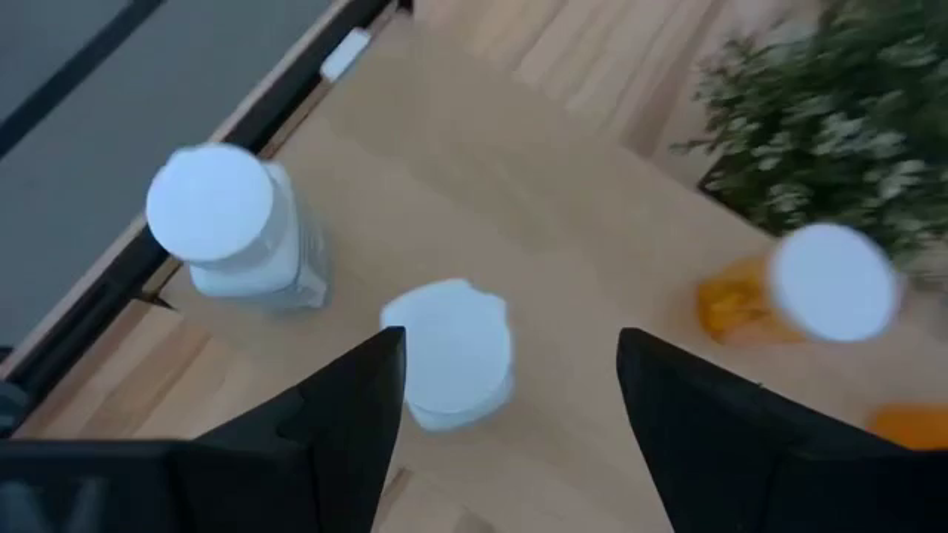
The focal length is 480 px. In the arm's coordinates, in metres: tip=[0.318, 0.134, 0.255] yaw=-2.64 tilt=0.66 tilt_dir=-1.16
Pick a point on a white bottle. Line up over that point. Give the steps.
White bottle: pixel (448, 353)
Going straight down, the gripper lands at: (502, 372)
Error right in the picture ≈ -0.016 m
Error up in the picture ≈ 0.006 m
Picture right, in the arm's axes = (cos(yaw), sin(yaw)) = (cos(-2.64), sin(-2.64)) = (-0.877, -0.481)
Picture up, in the arm's axes = (-sin(yaw), cos(yaw)) = (0.481, -0.877)
Move = error right · picture right + error up · picture up = -0.016 · (-0.877, -0.481) + 0.006 · (0.481, -0.877) = (0.017, 0.002) m
Target = tip + move = (0.318, 0.134) + (0.017, 0.002) = (0.335, 0.136) m
Length of the move = √(0.017² + 0.002²) = 0.017 m
Lined up already (within 0.02 m)? 0.017 < 0.02, so yes
